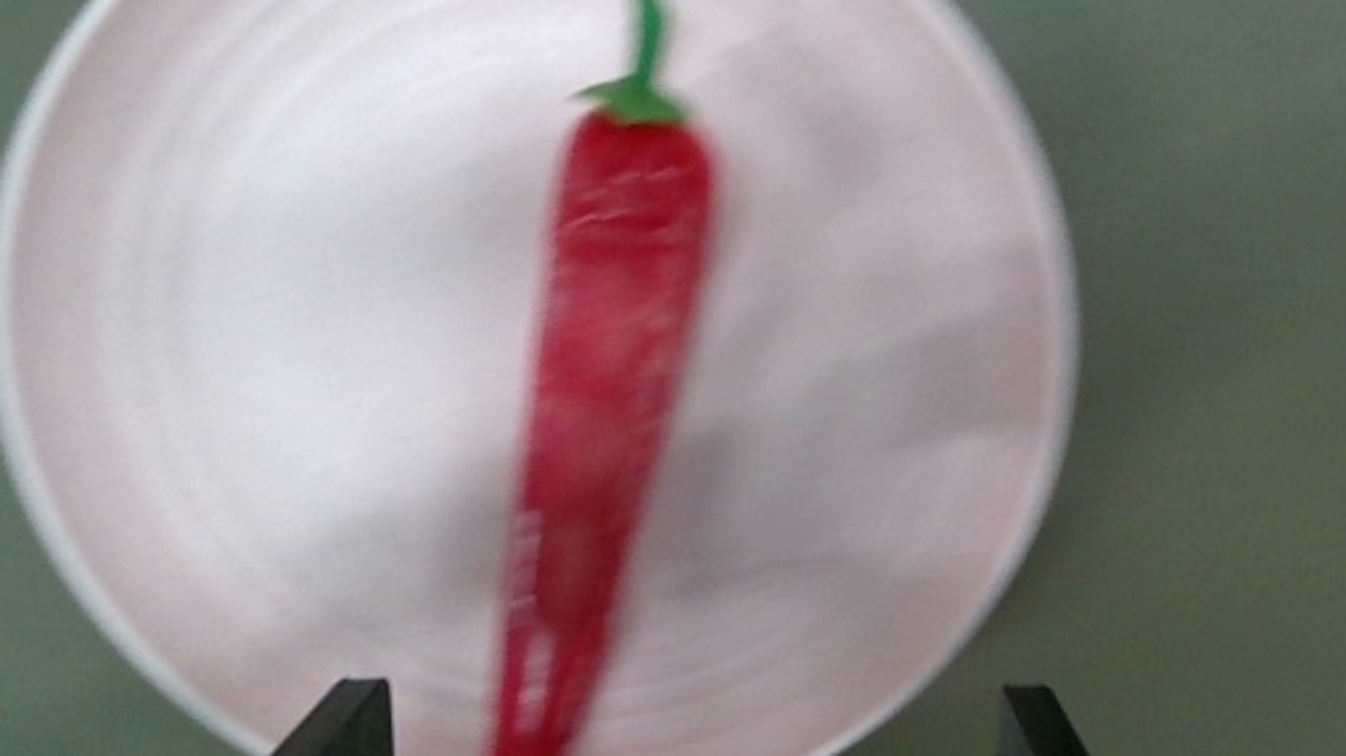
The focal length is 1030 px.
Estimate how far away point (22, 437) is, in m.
0.185
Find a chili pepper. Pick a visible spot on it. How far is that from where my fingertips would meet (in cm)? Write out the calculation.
Where the fingertips would meet: at (700, 705), depth ≈ 16.4 cm
Chili pepper: at (606, 387), depth ≈ 19.9 cm
Ahead = object depth - fingertip depth = 19.9 - 16.4 = 3.5 cm
Right of the fingertips ≈ -2.0 cm
Down from the fingertips ≈ -4.9 cm
Distance = √(ahead² + right² + down²) = √(3.5² + (-2.0)² + (-4.9)²) = 6.3 cm
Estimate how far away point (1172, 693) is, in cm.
23.9
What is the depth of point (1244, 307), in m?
0.218
